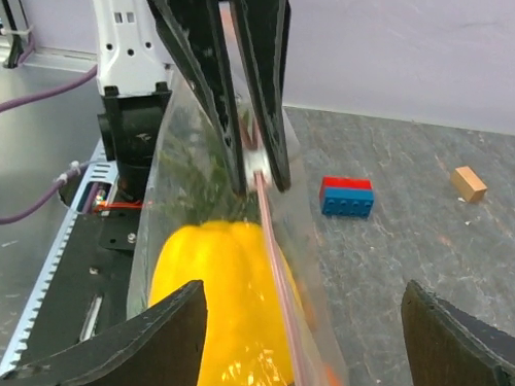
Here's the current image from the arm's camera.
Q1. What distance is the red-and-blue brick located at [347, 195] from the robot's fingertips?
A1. Approx. 426 mm.

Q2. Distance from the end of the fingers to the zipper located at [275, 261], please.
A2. Approx. 13 mm.

